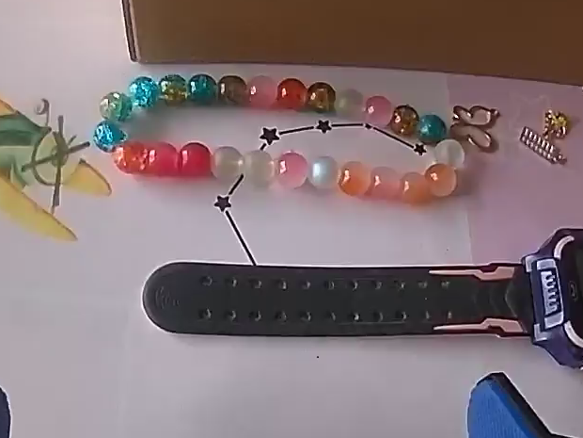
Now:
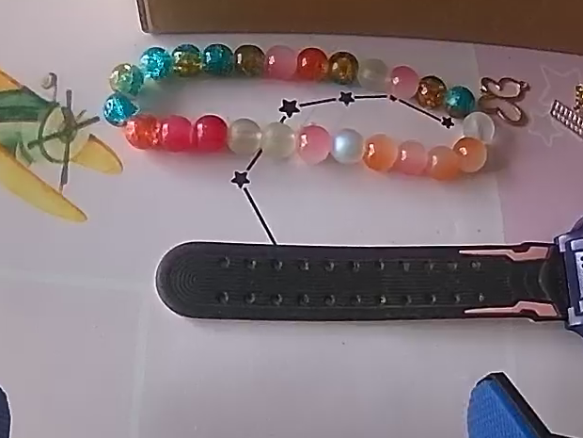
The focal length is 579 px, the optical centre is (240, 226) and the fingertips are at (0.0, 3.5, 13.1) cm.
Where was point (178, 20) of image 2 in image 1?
[164, 51]
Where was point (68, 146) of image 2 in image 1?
[59, 170]
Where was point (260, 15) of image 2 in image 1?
[243, 47]
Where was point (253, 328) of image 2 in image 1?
[233, 343]
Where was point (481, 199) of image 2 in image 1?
[450, 222]
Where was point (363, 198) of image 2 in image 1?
[338, 220]
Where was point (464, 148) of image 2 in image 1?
[434, 173]
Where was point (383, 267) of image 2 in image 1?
[356, 287]
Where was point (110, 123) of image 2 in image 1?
[100, 149]
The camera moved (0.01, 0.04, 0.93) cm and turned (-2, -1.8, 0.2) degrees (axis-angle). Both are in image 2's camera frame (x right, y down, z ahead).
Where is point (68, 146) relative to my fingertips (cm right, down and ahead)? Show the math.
In image 1: (59, 170)
Lens distortion: small
Without the rotation = (59, 170) rotated by (2, 1.8, -0.2) degrees = (78, 151)
Disparity in x = 78 − 68 = 10 px
Pixels from centre = 78 − 240 = -162 px
Depth = (focal length × move right − pixels from centre × move ahead) / disparity = (579 × 0.01 − (-162) × 0.93) / 10 = (5.79 − (-150.66)) / 10 = 156.45 / 10 = 15.6 cm
Right of the camera ≈ -4.9 cm
Down from the camera ≈ -2.2 cm
Offset = (right, down, depth) − fingertips = (-4.9, -2.2, 15.6) − (0.0, 3.5, 13.1) = (-4.9, -5.7, 2.5) cm
Between the fingers? no
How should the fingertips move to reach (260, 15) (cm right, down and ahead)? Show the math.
In image 1: (243, 47)
Lens distortion: small
Without the rotation = (243, 47) rotated by (2, 1.8, -0.2) degrees = (261, 24)
Disparity in y = 24 − 15 = 9 px, too small to triangulate
Depth ≈ 16.4 cm
Right of the camera ≈ 0.6 cm
Down from the camera ≈ -6.2 cm
Offset = (right, down, depth) − fingertips = (0.6, -6.2, 16.4) − (0.0, 3.5, 13.1) = (0.6, -9.7, 3.3) cm
Between the fingers? no
